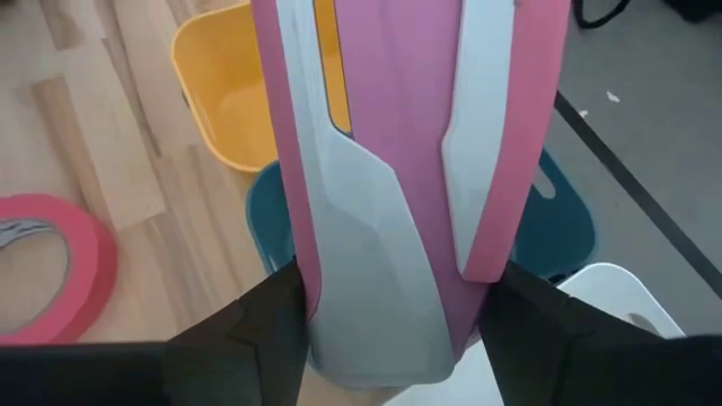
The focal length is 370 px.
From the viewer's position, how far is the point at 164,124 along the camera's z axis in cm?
33.0

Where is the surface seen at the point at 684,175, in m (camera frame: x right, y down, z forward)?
(1.233, -0.115, 1.365)

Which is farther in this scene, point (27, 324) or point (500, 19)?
point (27, 324)

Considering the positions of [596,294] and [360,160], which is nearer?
[360,160]

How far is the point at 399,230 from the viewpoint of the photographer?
0.267 feet

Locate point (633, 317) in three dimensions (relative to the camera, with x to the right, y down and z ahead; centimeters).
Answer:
(17.5, 7.1, 22.9)

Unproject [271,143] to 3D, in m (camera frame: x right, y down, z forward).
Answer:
(-0.078, -0.056, 0.330)

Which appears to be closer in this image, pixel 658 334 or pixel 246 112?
pixel 658 334

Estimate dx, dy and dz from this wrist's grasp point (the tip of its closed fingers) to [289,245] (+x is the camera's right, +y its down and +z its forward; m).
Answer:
(-0.064, 0.012, 0.176)

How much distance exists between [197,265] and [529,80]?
10.88 inches

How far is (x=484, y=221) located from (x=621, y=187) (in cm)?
155.8

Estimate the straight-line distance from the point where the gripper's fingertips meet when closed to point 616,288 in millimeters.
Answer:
197

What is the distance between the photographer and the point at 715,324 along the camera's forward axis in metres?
1.15

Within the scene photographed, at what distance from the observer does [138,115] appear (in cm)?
33.1

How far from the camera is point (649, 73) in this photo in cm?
155.4

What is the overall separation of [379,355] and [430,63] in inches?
2.76

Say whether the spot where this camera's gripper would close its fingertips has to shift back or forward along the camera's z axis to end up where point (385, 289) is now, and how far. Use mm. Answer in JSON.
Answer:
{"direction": "back", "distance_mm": 23}

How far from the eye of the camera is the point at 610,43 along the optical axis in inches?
63.32

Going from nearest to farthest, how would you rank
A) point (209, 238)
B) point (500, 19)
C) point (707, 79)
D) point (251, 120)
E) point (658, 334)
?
point (500, 19)
point (658, 334)
point (209, 238)
point (251, 120)
point (707, 79)

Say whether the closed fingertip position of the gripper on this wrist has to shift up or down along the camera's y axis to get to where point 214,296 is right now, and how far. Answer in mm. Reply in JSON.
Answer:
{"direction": "down", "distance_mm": 50}

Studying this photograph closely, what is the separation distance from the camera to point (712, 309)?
1.18 m

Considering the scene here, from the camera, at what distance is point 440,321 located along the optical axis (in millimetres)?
89

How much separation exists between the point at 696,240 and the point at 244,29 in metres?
1.62

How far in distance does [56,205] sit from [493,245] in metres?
0.31

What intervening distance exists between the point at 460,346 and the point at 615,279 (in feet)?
0.62

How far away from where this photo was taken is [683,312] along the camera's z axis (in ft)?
3.81

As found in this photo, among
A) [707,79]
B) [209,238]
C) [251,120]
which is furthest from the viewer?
[707,79]
